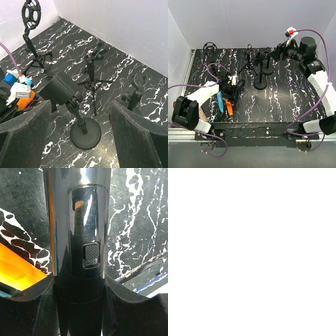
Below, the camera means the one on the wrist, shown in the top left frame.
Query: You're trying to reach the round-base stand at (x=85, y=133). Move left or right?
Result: right
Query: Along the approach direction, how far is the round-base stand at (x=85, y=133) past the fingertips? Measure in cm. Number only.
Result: 9.9
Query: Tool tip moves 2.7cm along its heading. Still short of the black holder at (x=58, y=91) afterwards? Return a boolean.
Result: True
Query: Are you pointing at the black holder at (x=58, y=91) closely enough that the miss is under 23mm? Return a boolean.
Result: False
